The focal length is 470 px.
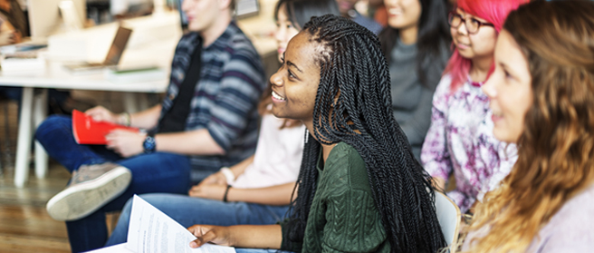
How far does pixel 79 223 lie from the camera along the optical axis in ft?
4.67

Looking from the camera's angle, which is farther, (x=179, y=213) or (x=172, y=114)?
(x=172, y=114)

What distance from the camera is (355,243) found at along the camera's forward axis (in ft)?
2.73

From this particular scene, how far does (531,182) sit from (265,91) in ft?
3.63

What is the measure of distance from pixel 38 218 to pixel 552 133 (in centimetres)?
233

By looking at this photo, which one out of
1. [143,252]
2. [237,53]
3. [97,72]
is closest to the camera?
[143,252]

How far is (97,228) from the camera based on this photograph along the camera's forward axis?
1461mm

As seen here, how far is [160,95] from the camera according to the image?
3400mm

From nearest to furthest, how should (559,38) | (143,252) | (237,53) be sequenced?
(559,38) < (143,252) < (237,53)

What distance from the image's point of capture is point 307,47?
914 millimetres

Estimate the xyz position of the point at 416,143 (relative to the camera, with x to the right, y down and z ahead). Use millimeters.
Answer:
(434, 63, 1725)

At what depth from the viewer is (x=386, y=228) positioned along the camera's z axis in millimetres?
894

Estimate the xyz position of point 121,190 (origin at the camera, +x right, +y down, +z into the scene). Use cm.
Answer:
(-56, 20, 150)

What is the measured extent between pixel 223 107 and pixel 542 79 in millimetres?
1219

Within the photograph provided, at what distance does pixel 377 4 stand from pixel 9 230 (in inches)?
119

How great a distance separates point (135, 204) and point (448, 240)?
0.65m

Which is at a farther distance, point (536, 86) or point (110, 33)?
point (110, 33)

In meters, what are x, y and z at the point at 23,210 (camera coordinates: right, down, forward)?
(-1.37, 0.42, 2.37)

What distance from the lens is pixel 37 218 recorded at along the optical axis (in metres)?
2.28

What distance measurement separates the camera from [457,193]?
1.43m

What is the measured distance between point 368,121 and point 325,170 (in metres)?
0.12

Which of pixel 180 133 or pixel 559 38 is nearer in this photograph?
pixel 559 38

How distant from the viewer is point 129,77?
228cm
